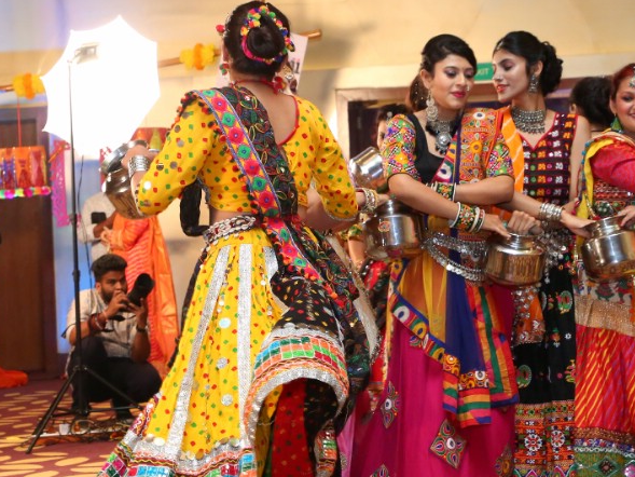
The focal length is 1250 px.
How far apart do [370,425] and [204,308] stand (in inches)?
35.9

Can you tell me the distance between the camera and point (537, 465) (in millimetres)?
3792

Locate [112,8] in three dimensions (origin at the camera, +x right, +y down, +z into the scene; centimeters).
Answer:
(-150, -169, 929)

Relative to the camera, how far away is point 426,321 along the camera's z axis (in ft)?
12.1

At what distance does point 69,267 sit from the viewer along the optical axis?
31.1 ft

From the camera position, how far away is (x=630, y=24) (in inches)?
342

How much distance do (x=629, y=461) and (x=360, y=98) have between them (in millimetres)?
5646

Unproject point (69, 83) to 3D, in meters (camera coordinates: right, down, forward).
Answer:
(-1.17, -0.73, 5.99)

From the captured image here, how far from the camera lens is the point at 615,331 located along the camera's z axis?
370 centimetres

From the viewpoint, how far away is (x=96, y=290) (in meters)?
6.83

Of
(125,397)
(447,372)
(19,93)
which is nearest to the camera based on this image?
(447,372)

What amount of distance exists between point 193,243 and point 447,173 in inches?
217

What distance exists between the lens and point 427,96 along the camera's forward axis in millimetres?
4010

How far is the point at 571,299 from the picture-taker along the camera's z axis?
3866mm

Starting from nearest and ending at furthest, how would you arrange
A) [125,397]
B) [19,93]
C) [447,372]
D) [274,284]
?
[274,284]
[447,372]
[125,397]
[19,93]

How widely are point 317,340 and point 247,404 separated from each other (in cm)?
21

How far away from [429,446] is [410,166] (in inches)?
32.4

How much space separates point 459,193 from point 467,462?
2.58ft

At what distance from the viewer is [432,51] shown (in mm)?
3834

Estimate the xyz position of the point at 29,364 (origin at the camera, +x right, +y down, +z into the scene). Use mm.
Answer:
(-2181, 953, 9685)

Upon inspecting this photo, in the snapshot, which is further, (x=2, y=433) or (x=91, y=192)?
(x=91, y=192)

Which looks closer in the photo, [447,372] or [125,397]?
[447,372]

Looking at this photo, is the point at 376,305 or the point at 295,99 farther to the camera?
the point at 376,305
